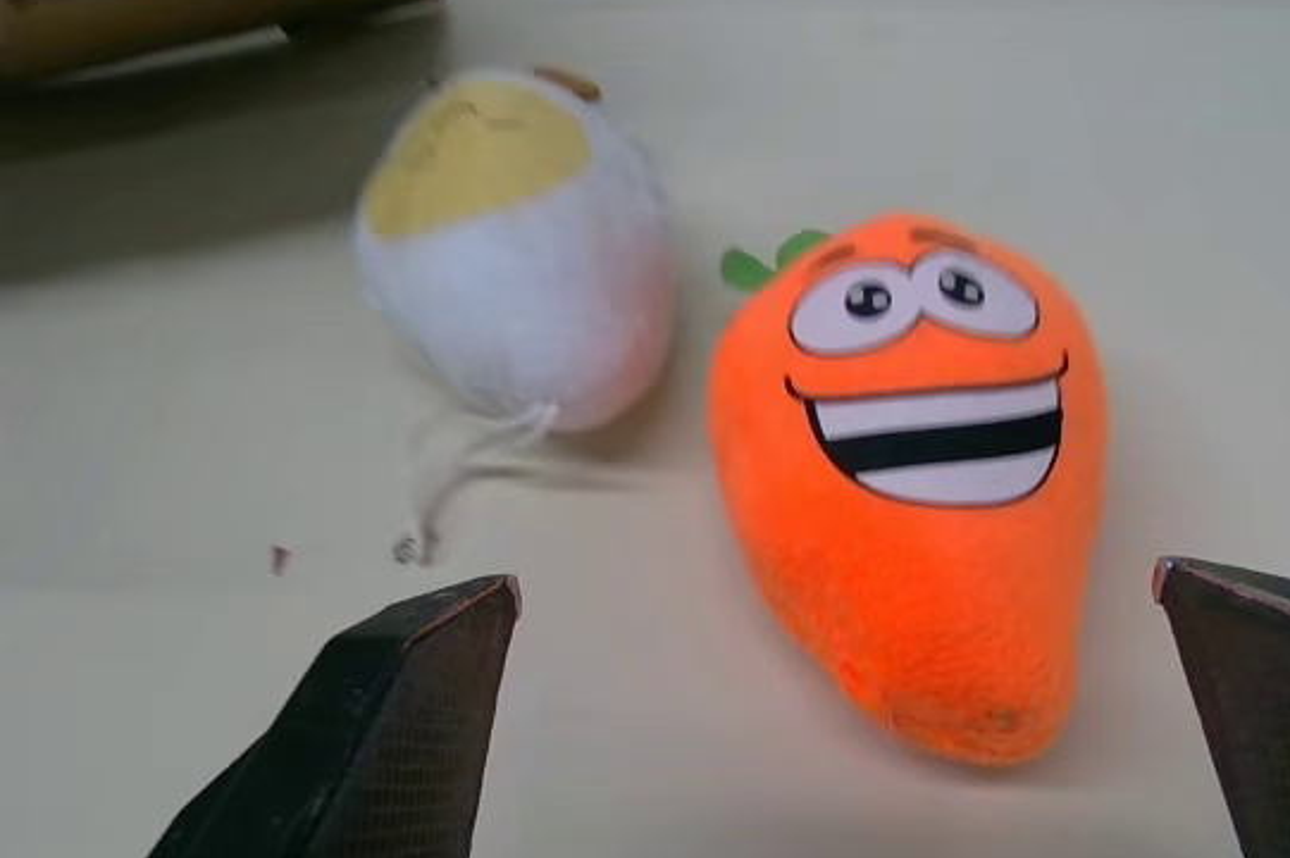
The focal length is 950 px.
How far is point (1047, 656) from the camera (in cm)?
14.1
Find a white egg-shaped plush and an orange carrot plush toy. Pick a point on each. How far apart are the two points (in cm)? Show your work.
White egg-shaped plush: at (511, 220), depth ≈ 17.7 cm
Orange carrot plush toy: at (909, 399), depth ≈ 15.1 cm
Difference in the image plane ≈ 7.9 cm
Depth difference = 17.7 - 15.1 = 2.6 cm
Total distance = √(difference in the image plane² + depth difference²) = √(7.9² + 2.6²) = 8.3 cm
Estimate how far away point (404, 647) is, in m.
0.075
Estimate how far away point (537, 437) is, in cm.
20.0
